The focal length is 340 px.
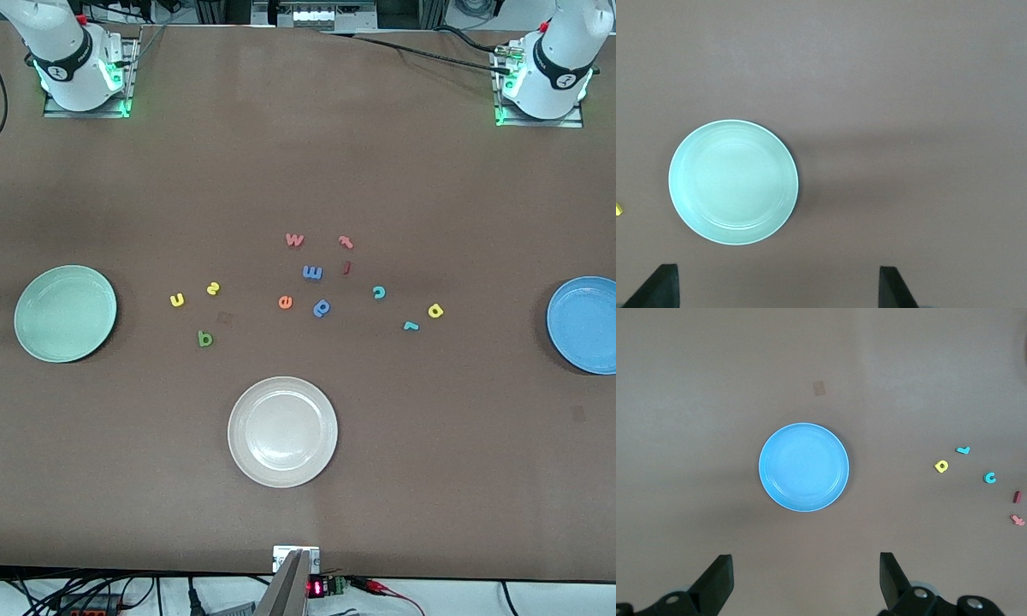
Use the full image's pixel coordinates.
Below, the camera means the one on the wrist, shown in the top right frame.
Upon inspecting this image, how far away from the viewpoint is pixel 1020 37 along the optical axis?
1.682ft

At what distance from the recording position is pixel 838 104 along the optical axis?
52.1 centimetres

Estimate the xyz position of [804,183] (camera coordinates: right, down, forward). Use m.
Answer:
(-0.027, 0.047, 0.541)

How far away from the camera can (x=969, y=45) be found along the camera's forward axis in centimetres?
51.2

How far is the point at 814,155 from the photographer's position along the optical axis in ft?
1.752

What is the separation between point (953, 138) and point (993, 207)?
0.132 m

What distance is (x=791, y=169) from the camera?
1.701 ft

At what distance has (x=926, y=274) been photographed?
573mm

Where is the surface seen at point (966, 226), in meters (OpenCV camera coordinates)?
(0.234, 0.117, 0.561)

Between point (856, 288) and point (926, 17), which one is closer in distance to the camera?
point (926, 17)

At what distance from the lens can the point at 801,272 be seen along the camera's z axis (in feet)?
1.861

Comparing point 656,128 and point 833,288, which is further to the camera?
point 833,288

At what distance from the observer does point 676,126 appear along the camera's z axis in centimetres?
52.0

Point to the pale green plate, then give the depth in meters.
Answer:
(733,183), 0.533 meters

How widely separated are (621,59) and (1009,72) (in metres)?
0.589

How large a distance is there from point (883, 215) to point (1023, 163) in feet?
0.766

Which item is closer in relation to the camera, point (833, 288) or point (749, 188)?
point (749, 188)

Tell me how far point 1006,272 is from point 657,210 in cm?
58.4
